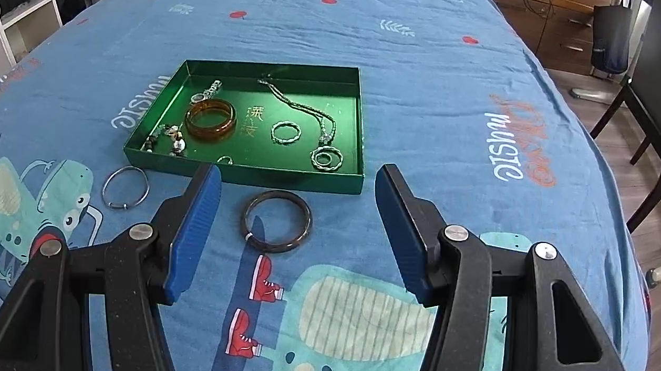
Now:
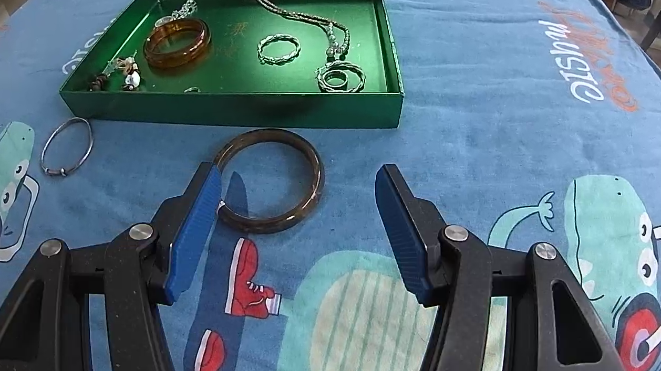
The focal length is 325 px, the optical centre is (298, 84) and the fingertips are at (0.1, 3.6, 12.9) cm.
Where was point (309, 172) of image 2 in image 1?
[303, 218]
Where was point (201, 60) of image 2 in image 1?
[229, 135]
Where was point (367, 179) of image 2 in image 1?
[339, 224]
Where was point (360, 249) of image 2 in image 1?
[331, 264]
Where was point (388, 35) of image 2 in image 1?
[361, 131]
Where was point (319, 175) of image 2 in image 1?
[309, 220]
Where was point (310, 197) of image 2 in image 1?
[303, 233]
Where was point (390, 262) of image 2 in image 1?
[348, 273]
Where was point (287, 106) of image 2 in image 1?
[290, 176]
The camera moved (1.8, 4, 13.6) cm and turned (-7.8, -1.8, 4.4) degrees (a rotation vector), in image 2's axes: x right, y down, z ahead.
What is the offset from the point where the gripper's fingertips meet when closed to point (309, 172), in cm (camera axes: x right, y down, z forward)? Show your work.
Match in image 1: (303, 218)
Lens distortion: too large to triangulate
Estimated depth ≈ 20.8 cm
Right of the camera ≈ 0.7 cm
Down from the camera ≈ 5.8 cm
Offset = (right, down, depth) − fingertips = (0.7, 5.8, 20.8) − (0.1, 3.6, 12.9) = (0.6, 2.2, 7.9) cm
Between the fingers? no
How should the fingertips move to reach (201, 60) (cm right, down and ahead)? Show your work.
Match in image 1: (229, 135)
Lens distortion: small
With the camera's turn undone = (229, 135) rotated by (7.8, 1.8, -4.4) degrees = (243, 95)
Disparity in x = 243 − 201 = 42 px
Pixels from centre = 243 − 298 = -55 px
Depth = (focal length × move right − pixels from centre × move ahead) ÷ disparity = (325 × 1.8 − (-55) × 13.6) ÷ 42 = (585 − (-748)) ÷ 42 = 1333 ÷ 42 = 31.7 cm
Right of the camera ≈ -9.8 cm
Down from the camera ≈ -2.4 cm
Offset = (right, down, depth) − fingertips = (-9.8, -2.4, 31.7) − (0.1, 3.6, 12.9) = (-9.9, -6.0, 18.8) cm
Between the fingers? no
